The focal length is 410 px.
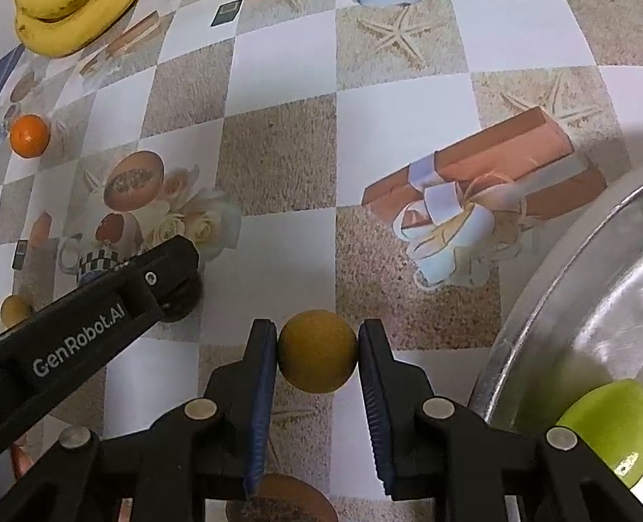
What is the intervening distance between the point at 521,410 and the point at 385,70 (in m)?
0.161

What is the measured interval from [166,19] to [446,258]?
27.6 centimetres

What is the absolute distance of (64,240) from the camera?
9.53 inches

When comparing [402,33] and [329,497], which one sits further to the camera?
[402,33]

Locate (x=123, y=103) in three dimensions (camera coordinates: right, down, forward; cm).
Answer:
(-14.1, -11.0, 25.4)

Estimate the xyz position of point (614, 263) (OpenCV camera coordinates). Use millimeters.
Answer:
(105, 3, 121)

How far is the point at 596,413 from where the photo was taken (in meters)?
0.099

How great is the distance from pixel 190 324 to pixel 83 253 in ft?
0.335

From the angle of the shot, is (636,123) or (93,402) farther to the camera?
(93,402)

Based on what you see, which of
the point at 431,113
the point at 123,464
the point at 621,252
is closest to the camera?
the point at 123,464

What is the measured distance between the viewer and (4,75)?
40.3 cm

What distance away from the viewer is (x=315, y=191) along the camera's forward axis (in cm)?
18.3

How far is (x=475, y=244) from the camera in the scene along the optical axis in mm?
153

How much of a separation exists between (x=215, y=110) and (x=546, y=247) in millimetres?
185

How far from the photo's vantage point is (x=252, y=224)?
190 millimetres

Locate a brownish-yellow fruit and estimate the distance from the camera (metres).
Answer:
[318, 351], 0.116 metres

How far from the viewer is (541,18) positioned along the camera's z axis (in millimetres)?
161

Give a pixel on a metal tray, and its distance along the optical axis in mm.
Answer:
[550, 302], 113 mm

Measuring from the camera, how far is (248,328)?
0.179 meters
